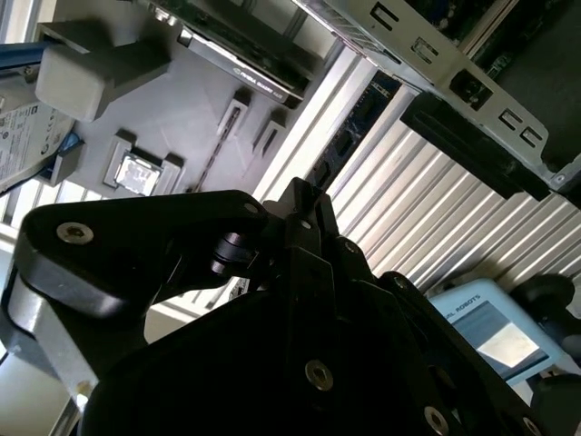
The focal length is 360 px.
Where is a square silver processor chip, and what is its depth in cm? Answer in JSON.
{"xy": [138, 176], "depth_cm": 33.4}
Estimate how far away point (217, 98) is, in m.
0.312
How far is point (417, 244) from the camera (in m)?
0.402
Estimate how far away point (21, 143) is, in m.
0.250
